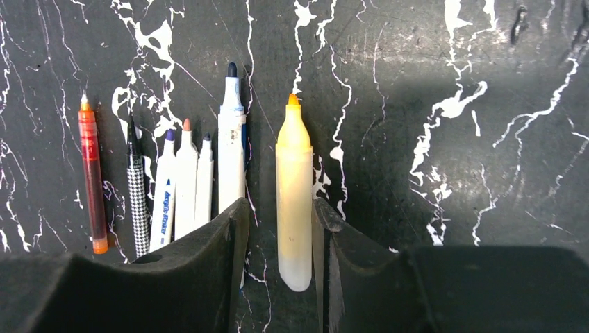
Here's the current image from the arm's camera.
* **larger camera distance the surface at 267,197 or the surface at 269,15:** The surface at 267,197
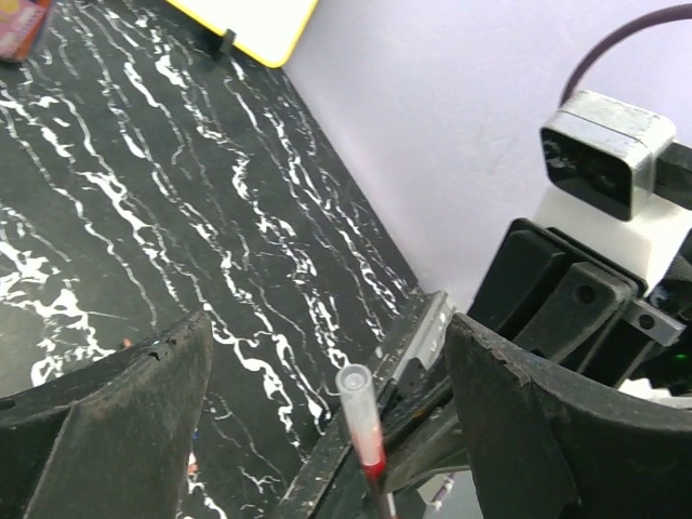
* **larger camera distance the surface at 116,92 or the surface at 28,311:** The surface at 116,92
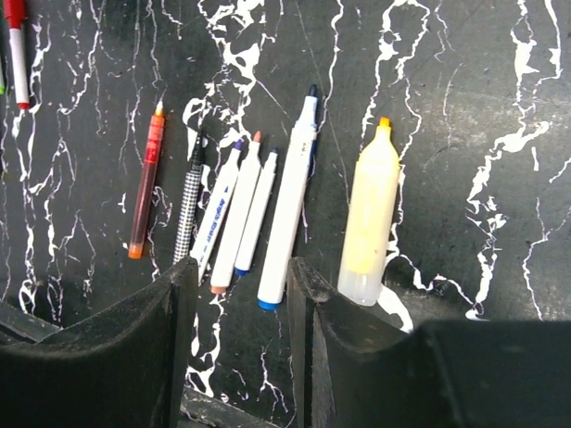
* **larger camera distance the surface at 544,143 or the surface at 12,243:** The surface at 12,243
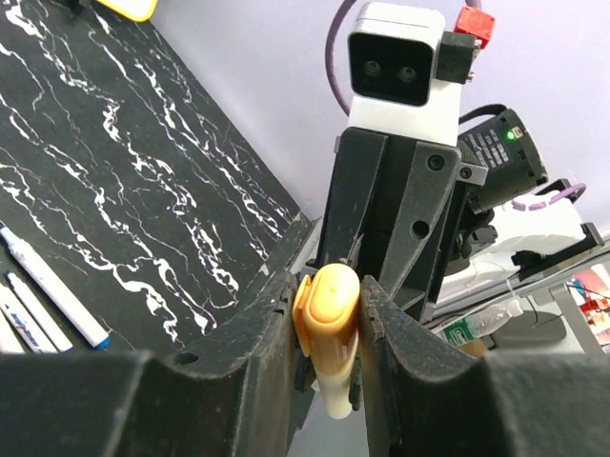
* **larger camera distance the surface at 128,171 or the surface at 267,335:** The surface at 128,171
